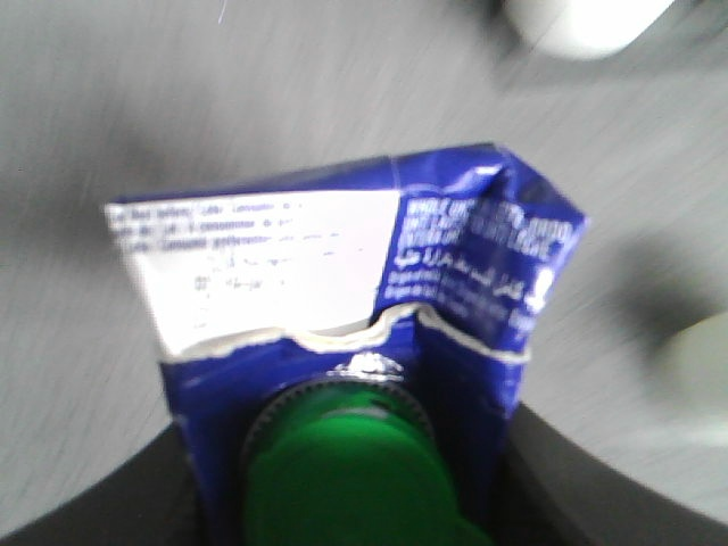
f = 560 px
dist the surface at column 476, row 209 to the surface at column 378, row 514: 4.2 centimetres.
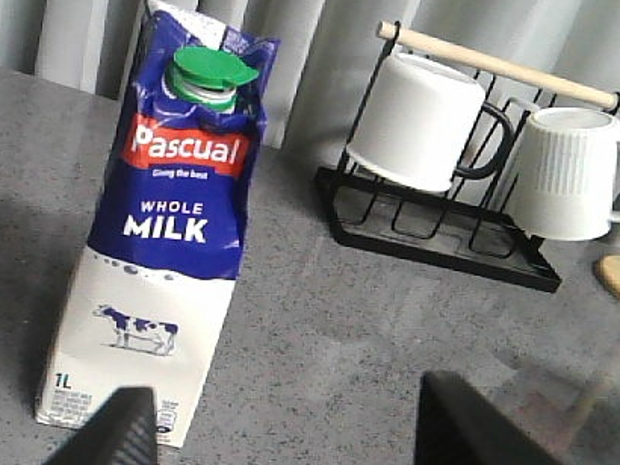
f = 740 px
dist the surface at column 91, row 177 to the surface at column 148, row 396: 51.1 centimetres.
